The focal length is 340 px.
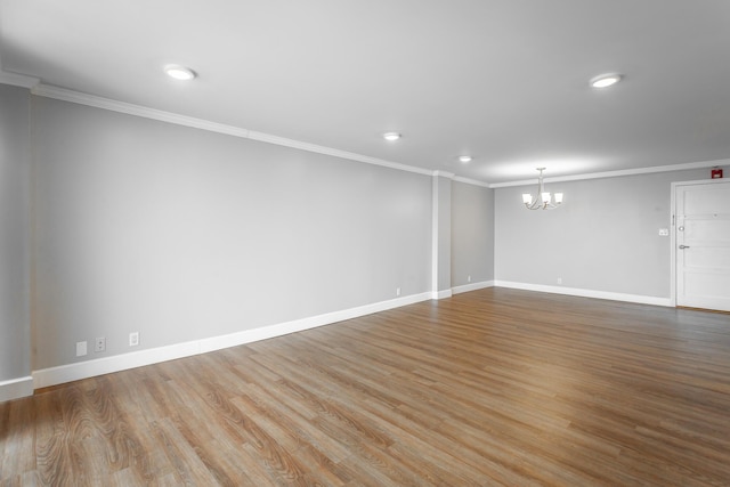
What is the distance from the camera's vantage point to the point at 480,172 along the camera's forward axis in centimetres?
675

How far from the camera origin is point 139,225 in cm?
329

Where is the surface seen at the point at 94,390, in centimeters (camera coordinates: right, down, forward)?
(-225, 122, 279)

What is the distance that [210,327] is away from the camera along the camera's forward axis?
3.73 metres

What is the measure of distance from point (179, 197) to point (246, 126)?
1.09 meters

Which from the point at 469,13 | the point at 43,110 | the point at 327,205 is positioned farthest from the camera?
the point at 327,205

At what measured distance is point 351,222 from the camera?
514 cm

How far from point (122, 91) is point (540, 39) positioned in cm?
330

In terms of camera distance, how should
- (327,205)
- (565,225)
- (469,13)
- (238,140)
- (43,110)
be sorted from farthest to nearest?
(565,225), (327,205), (238,140), (43,110), (469,13)

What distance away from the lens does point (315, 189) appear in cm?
466

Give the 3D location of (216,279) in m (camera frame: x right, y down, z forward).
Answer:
(-1.67, 0.41, 3.77)

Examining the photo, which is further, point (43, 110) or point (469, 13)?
point (43, 110)

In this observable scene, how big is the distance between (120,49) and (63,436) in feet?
8.42

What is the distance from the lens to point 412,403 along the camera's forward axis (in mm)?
2613

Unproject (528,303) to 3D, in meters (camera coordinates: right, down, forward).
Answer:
(3.07, 1.13, 6.30)

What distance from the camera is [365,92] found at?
2928 mm

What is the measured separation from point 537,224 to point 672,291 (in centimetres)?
262

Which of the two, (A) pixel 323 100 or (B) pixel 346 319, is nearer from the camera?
(A) pixel 323 100

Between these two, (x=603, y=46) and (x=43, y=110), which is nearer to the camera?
(x=603, y=46)

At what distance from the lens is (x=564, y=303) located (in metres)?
6.29

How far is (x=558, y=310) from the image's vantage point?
574 centimetres

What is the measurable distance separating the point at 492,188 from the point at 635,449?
7023 millimetres

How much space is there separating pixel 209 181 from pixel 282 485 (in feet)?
9.99
